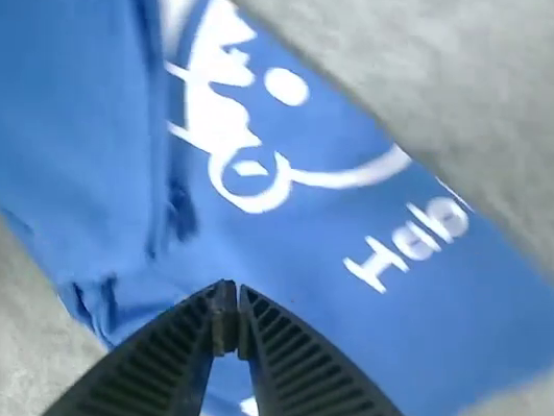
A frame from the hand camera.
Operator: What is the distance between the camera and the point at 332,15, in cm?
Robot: 16.3 centimetres
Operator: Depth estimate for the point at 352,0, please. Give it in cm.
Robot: 16.1 centimetres
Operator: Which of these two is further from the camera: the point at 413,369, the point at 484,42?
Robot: the point at 413,369
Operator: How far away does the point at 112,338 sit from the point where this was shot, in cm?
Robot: 20.1 centimetres
